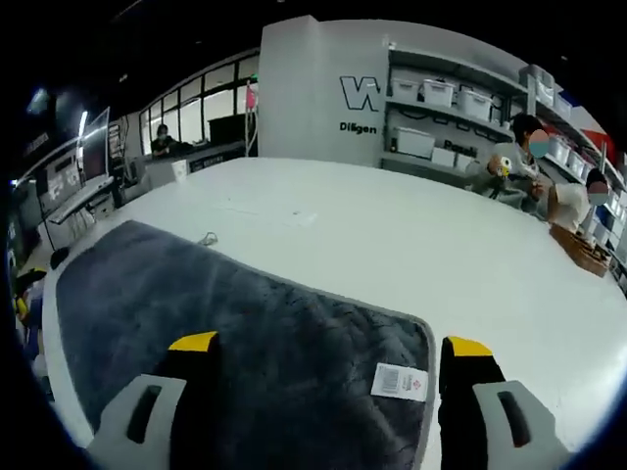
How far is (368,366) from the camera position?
15.6 centimetres

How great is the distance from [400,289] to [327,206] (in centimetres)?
27.1

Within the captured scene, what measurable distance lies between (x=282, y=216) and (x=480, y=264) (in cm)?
39.0

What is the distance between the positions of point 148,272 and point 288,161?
842mm

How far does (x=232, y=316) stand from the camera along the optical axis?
0.194 m

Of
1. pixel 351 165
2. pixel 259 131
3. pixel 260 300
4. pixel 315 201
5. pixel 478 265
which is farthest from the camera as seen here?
pixel 259 131

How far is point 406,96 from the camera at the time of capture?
4.941 feet

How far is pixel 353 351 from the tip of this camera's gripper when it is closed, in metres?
0.061

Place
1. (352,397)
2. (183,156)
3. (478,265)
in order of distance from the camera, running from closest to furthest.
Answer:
(352,397) < (478,265) < (183,156)

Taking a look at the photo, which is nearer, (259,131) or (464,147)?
(464,147)

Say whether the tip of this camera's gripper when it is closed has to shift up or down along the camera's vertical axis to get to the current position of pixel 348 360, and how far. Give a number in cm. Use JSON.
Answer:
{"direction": "down", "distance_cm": 4.7}

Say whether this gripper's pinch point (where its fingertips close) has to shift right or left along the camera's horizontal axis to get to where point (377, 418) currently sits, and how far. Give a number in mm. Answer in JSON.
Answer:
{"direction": "right", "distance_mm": 30}

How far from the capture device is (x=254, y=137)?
7.909 ft

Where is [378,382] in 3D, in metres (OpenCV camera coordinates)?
(0.045, 0.116, 0.143)

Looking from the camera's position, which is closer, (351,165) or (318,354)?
(318,354)

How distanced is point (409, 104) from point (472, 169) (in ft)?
2.845

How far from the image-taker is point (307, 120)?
2.324 metres

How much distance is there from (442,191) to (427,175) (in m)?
1.630

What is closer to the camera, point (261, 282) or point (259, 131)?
point (261, 282)

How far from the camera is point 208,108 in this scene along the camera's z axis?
314.2cm

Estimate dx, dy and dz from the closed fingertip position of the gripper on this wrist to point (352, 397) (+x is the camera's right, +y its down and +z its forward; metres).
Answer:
(0.011, 0.066, 0.005)

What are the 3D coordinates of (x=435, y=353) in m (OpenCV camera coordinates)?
(0.108, 0.107, 0.162)

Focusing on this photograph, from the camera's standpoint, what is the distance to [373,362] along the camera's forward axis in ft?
0.523

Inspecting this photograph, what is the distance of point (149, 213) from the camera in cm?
42.2

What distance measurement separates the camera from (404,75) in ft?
5.407

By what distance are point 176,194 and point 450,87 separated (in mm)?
2049

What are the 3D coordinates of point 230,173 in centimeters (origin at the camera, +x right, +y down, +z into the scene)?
(-37.4, -28.2, 73.4)
